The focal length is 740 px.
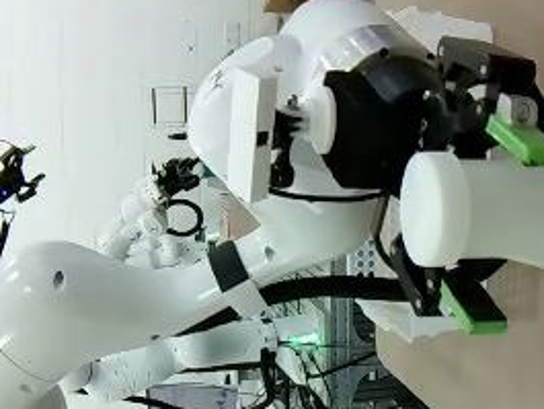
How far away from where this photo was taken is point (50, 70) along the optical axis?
4.31 metres

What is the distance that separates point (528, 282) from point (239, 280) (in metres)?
0.23

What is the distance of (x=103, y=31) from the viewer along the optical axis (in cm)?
434.7

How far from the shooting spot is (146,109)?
14.550ft

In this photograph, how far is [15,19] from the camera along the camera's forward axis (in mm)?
4251

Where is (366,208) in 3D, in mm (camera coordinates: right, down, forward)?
(62, 2, 492)

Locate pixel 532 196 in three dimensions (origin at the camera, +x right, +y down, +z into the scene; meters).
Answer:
(0.114, -0.006, 0.316)

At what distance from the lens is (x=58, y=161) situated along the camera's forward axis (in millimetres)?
4373

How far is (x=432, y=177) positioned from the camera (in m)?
0.32

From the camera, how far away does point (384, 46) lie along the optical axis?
455 millimetres

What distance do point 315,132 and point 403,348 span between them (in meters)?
0.51

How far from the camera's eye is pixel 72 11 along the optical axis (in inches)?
169.63

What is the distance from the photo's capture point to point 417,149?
1.357ft

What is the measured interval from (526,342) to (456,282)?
0.729ft

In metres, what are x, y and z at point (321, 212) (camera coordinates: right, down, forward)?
(0.032, 0.005, 0.494)
